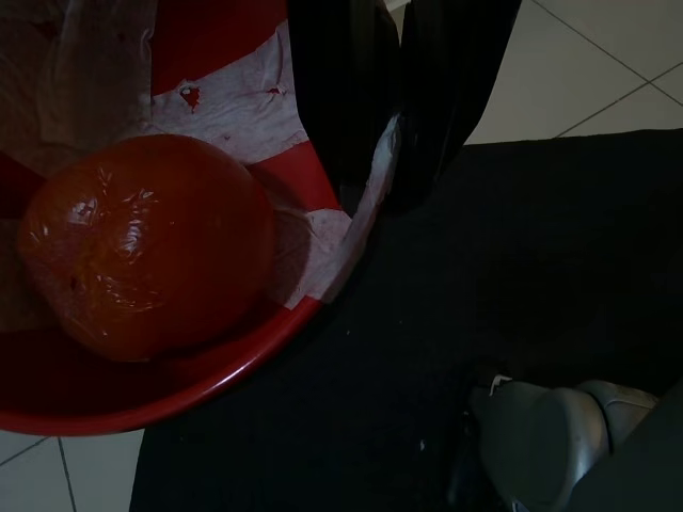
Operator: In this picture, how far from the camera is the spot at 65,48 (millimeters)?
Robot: Close to 163 millimeters.
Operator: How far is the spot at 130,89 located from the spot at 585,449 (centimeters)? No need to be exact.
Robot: Around 31 centimeters.
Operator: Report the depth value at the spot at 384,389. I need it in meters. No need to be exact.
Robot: 0.61 meters or so.
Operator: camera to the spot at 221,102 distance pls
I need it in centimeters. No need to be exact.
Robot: Depth: 16 centimeters.
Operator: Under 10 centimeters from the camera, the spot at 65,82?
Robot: no
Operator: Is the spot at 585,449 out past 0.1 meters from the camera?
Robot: yes
